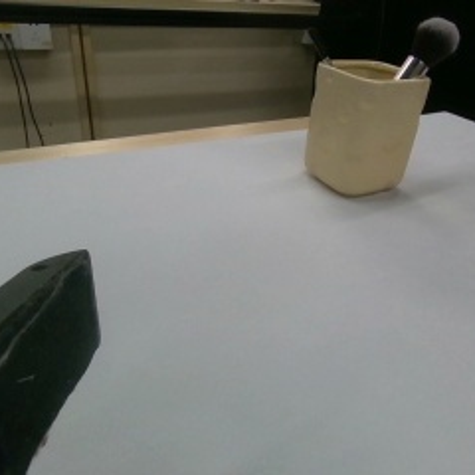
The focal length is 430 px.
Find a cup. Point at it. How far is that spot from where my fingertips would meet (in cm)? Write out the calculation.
Where the fingertips would meet: at (295, 262), depth: about 11.2 cm
Cup: at (367, 123), depth: about 36.2 cm
Forward = object depth - fingertip depth = 36.2 - 11.2 = 25.0 cm
Right of the fingertips: about 8.5 cm
Down from the fingertips: about -10.3 cm
Distance = sqrt(forward^2 + right^2 + down^2) = sqrt(25.0^2 + 8.5^2 + (-10.3)^2) = 28.3 cm
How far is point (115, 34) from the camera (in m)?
1.398
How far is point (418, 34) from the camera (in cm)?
36.5
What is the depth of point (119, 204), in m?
0.359
